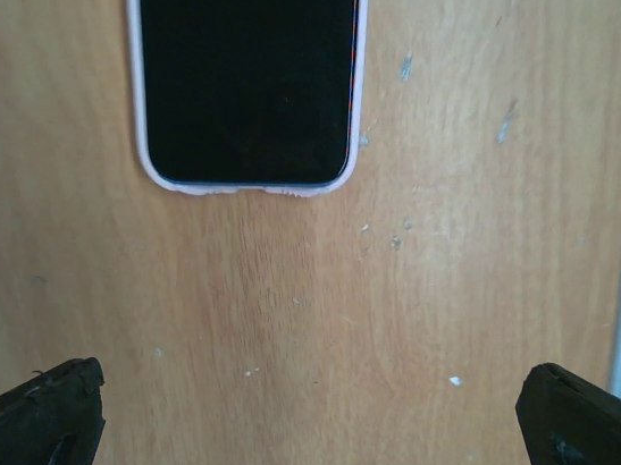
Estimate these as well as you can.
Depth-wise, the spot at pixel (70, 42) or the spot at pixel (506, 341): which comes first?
The spot at pixel (70, 42).
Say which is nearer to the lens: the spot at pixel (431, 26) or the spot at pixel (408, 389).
The spot at pixel (431, 26).
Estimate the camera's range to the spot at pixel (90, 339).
17.8 cm.
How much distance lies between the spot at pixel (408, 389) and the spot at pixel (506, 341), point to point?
4.9 cm.
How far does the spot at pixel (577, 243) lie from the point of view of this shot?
19.0 cm.
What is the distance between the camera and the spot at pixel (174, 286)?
17.6 cm.
